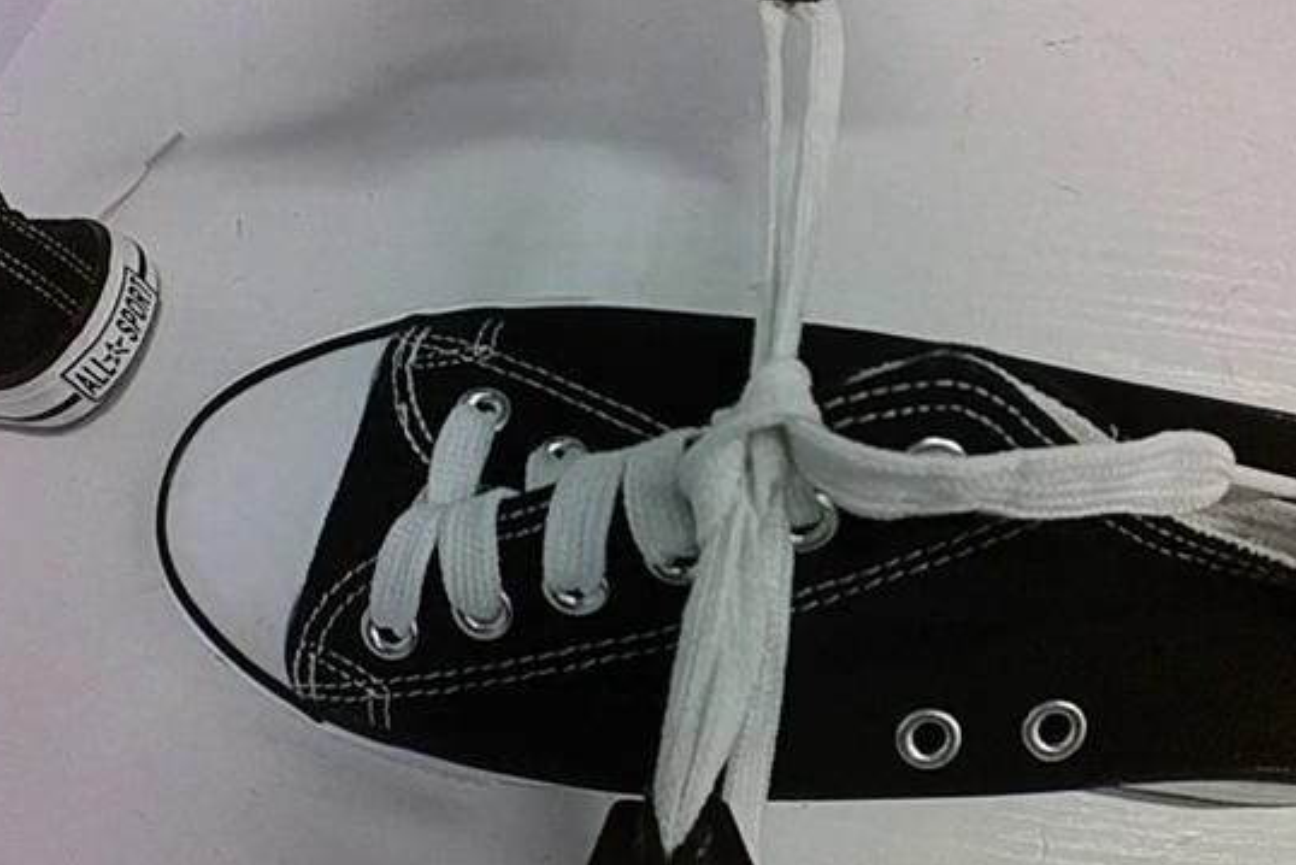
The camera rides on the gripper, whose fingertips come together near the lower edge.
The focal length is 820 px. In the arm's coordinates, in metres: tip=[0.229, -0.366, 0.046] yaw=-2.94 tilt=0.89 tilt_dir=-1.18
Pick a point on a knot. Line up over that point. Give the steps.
Knot: pixel (760, 437)
Where the gripper would land: (740, 804)
Offset right in the image ≈ 0.015 m
Offset up in the image ≈ 0.043 m
Image right, in the arm's axes = (cos(yaw), sin(yaw)) = (cos(-2.94), sin(-2.94)) = (-0.980, -0.200)
Image up, in the arm's axes = (-sin(yaw), cos(yaw)) = (0.200, -0.980)
Move = offset right * image right + offset up * image up = 0.015 * (-0.980, -0.200) + 0.043 * (0.200, -0.980) = (-0.006, -0.045) m
Target = tip + move = (0.229, -0.366) + (-0.006, -0.045) = (0.223, -0.411) m
Length of the move = sqrt((-0.006)^2 + (-0.045)^2) = 0.045 m
Already lined up (within 0.02 m)? 0.045 >= 0.02, so no
